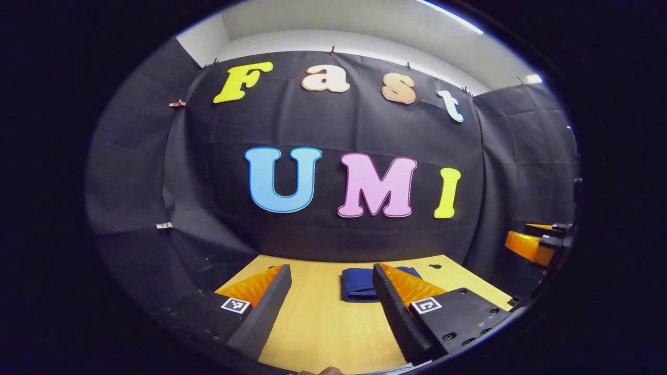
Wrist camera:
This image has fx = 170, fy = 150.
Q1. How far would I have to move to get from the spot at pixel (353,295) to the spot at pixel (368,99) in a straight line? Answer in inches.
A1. 39.4 inches

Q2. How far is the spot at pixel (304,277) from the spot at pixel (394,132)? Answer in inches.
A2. 35.3 inches

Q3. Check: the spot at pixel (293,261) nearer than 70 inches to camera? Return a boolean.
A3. True

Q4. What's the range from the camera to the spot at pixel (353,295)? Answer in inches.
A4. 21.1 inches

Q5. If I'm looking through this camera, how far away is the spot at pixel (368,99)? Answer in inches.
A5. 27.5 inches

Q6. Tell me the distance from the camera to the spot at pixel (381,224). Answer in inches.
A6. 29.6 inches

